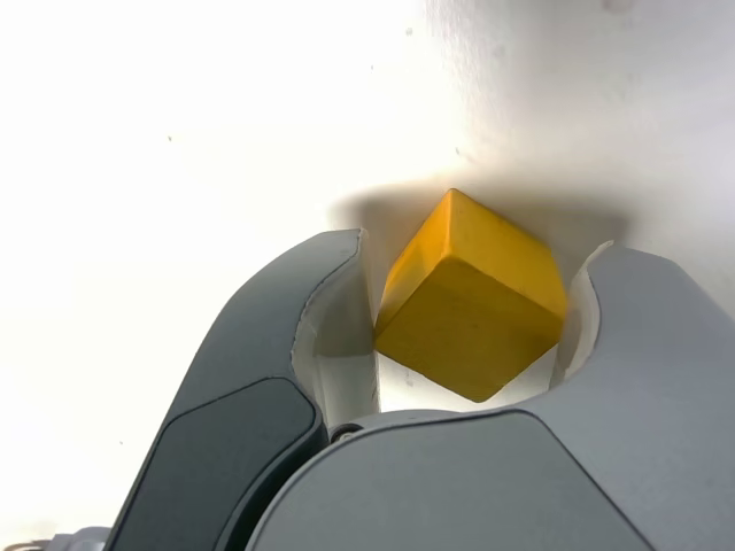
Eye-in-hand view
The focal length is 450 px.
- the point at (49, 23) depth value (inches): 5.3
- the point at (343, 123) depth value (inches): 5.4
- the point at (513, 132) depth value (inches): 5.1
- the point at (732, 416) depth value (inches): 2.3
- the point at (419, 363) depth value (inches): 4.9
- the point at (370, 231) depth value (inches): 6.2
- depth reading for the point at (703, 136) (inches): 4.8
